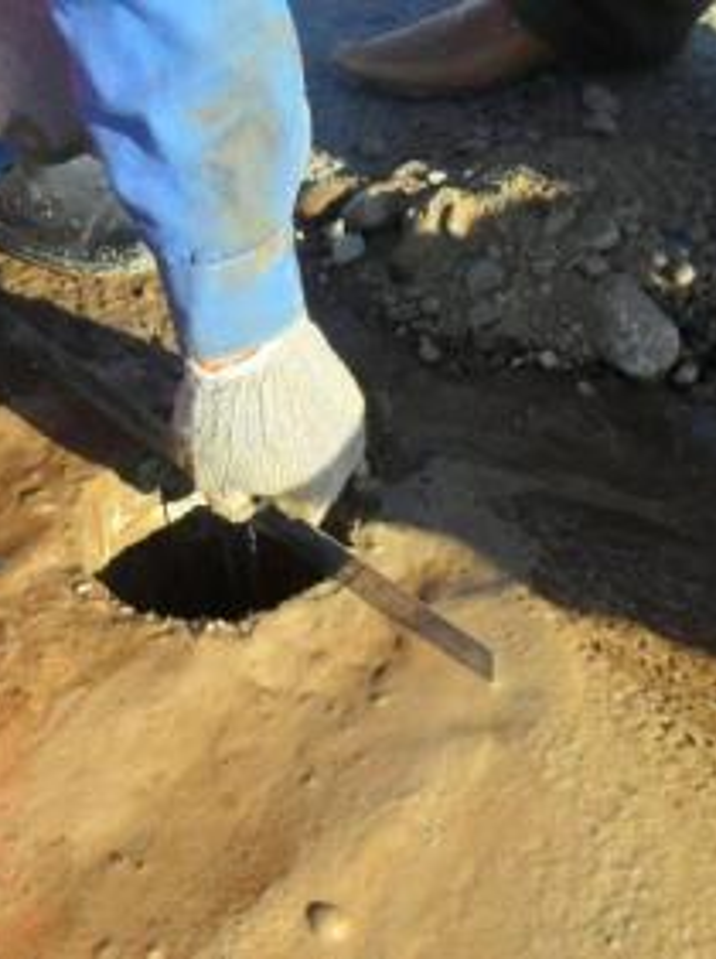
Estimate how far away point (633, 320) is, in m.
2.271
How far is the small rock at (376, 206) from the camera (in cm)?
252.1
